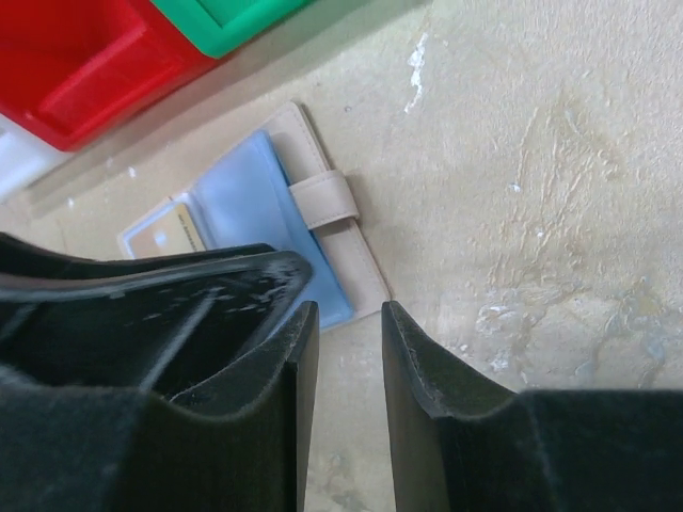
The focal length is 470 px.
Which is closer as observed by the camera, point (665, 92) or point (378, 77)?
point (665, 92)

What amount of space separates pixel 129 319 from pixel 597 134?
16.7 cm

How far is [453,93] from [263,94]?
0.309 feet

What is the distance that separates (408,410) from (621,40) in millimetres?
144

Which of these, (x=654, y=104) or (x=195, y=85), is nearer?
(x=654, y=104)

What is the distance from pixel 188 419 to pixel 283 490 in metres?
0.042

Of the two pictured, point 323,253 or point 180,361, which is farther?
point 323,253

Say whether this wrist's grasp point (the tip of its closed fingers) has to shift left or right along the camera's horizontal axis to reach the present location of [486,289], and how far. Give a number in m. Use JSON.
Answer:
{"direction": "right", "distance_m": 0.056}

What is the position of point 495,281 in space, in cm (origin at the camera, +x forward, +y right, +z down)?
(18.4, 6.2, 1.0)

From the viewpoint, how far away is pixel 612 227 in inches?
6.30

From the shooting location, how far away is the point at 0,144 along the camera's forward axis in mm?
267

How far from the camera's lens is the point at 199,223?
0.255 metres

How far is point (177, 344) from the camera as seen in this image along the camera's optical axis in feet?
0.492

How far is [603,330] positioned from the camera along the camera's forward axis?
6.58 inches

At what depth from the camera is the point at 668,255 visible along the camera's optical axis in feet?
0.501

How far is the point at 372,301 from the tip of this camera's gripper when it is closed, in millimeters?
63

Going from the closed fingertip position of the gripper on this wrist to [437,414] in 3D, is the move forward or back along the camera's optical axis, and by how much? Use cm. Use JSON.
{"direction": "back", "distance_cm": 9.0}

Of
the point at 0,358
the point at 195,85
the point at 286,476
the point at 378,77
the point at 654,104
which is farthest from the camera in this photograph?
the point at 195,85

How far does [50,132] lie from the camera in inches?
9.74

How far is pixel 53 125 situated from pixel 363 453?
23.3cm

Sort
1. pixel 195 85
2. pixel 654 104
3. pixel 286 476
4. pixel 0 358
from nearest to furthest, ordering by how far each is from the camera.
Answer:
pixel 286 476 → pixel 0 358 → pixel 654 104 → pixel 195 85

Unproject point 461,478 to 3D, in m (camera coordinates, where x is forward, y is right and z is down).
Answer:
(0.055, 0.014, 0.027)

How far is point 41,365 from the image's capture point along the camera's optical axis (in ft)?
0.442

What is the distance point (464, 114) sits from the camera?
179mm

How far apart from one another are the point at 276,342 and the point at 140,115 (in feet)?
0.713

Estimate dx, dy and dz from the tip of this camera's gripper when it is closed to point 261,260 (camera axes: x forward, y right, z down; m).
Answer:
(0.011, -0.030, -0.016)

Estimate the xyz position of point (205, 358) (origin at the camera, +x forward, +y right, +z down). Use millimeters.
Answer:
(155, -45, 34)
